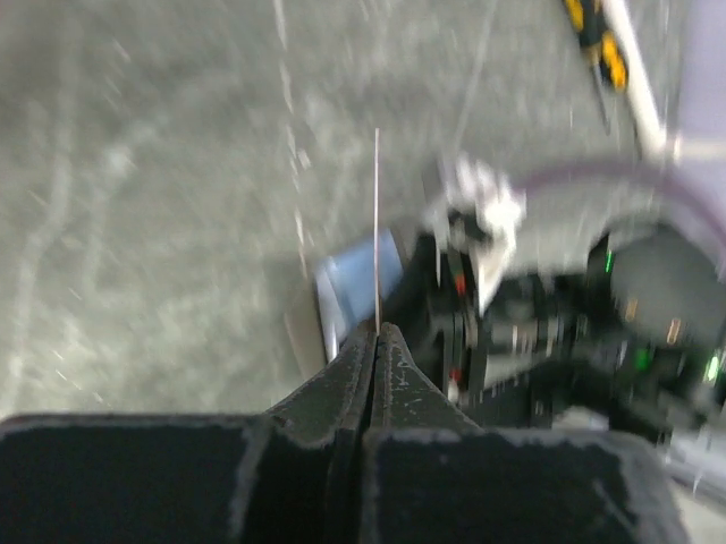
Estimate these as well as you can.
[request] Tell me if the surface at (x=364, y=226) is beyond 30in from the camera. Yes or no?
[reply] no
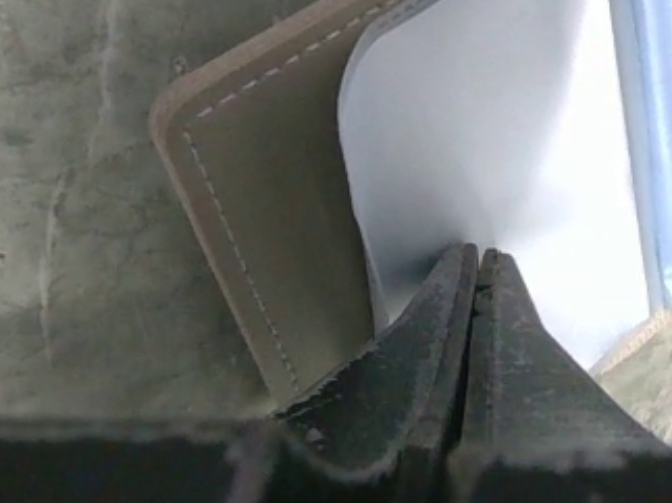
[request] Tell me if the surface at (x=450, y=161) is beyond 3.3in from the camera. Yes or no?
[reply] yes
